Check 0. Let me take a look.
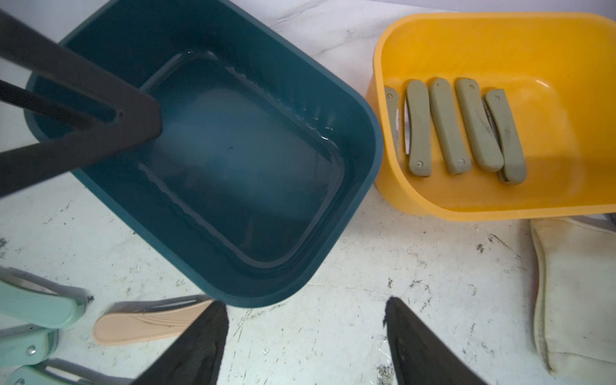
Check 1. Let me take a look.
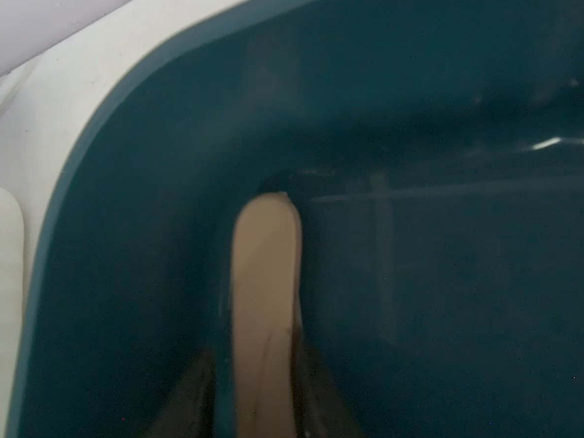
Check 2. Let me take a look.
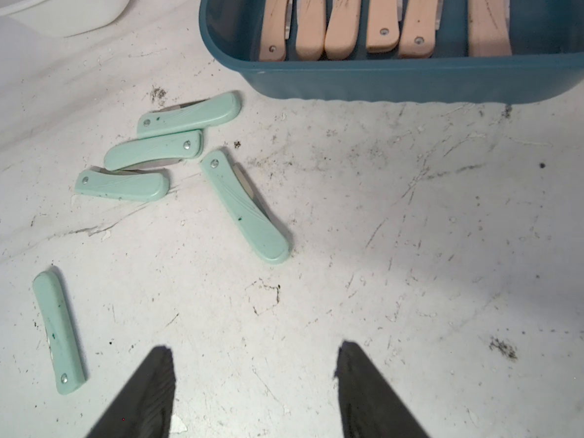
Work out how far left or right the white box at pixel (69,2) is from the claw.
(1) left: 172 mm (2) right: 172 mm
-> (1)
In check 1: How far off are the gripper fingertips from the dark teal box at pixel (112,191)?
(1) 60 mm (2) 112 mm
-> (1)
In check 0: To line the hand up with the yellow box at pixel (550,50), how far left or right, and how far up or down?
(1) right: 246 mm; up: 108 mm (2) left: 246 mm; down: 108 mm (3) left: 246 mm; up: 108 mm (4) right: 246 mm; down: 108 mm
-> (1)
